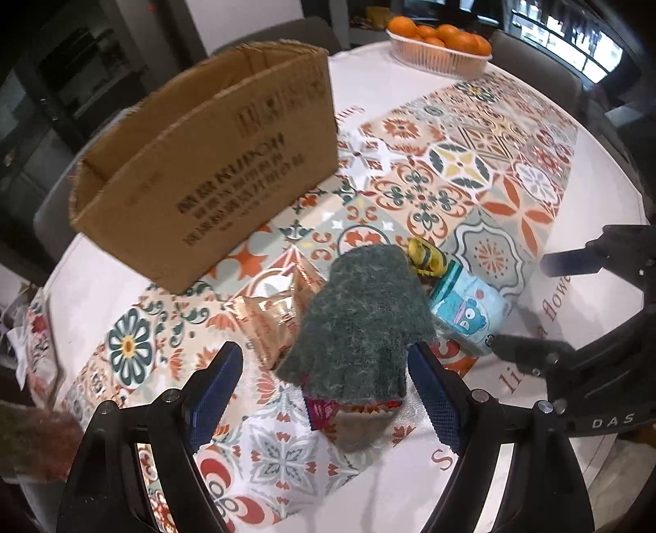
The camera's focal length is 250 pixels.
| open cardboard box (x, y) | 212,165 |
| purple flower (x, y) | No purple flower in view. |
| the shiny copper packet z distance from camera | 7 inches. |
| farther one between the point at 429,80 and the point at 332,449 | The point at 429,80. |
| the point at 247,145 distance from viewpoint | 7 inches. |
